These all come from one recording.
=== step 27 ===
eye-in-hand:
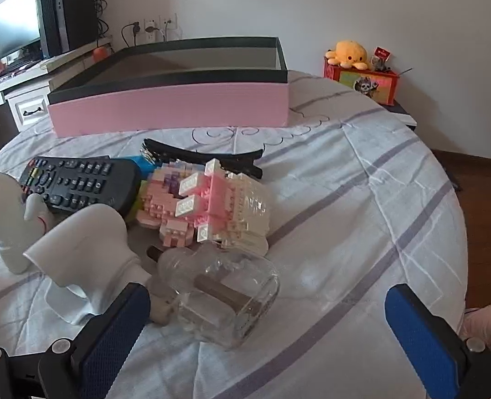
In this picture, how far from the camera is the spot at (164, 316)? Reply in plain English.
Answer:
That's 0.13 m.
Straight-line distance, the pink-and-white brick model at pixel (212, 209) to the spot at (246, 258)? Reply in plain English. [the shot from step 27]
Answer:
~0.03 m
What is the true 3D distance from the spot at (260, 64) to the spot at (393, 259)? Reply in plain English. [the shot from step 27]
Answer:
That's roughly 0.41 m.
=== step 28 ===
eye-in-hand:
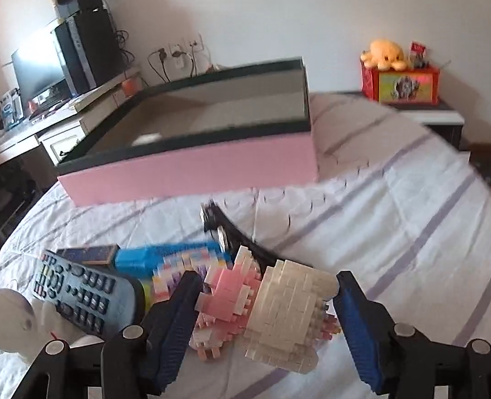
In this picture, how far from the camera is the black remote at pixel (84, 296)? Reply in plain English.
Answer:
Estimated at 0.15 m.
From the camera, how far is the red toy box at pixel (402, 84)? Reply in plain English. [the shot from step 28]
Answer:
0.98 m.
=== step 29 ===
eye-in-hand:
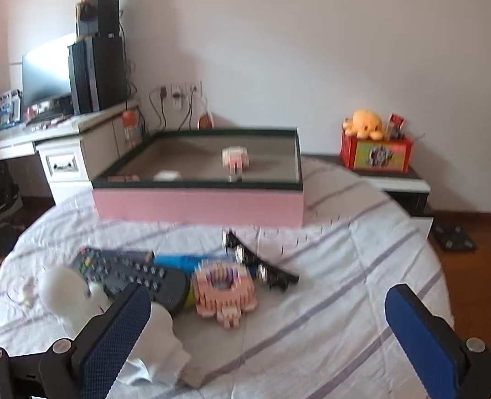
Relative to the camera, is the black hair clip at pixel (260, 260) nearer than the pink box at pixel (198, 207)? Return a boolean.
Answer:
True
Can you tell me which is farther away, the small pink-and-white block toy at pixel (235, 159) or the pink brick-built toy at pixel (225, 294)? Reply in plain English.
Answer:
The small pink-and-white block toy is the more distant one.
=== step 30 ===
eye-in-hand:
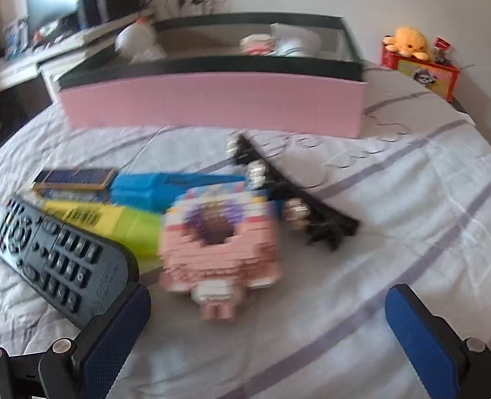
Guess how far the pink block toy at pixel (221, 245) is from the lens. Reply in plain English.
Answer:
That's 0.11 m.
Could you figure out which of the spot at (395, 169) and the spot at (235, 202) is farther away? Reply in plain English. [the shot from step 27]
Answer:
The spot at (395, 169) is farther.
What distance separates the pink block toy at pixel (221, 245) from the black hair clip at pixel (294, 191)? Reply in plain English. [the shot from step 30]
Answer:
Approximately 0.05 m.
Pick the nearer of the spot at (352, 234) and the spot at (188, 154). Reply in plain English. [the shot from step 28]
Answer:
the spot at (352, 234)
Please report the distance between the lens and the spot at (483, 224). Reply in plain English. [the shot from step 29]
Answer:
Somewhere near 1.43 m.
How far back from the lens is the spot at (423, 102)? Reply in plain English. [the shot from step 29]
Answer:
Estimated at 1.23 m.
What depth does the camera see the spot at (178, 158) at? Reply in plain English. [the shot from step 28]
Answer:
Its depth is about 0.24 m.
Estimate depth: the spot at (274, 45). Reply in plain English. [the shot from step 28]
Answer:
Approximately 1.17 m.
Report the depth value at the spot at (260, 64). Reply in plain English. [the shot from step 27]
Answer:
Its depth is about 0.45 m.
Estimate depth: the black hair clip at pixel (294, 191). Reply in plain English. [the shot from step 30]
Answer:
It's 0.14 m away.
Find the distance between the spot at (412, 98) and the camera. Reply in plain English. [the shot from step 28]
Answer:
The spot at (412, 98) sits about 1.00 m away.
